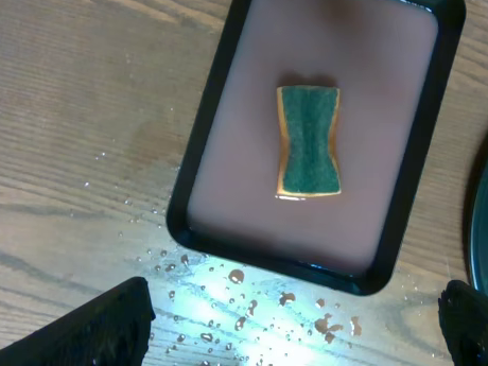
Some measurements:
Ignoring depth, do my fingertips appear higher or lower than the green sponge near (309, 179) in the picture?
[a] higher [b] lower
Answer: b
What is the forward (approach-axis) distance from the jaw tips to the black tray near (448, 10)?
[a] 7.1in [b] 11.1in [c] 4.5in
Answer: b
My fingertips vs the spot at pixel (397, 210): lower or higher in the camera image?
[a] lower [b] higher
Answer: a
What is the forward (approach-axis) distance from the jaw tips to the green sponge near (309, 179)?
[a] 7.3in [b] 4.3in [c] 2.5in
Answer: a
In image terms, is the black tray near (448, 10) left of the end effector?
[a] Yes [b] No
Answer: b
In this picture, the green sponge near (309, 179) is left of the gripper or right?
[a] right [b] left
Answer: a
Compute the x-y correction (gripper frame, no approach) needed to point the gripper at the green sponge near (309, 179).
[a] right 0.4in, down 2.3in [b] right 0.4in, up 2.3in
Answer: a
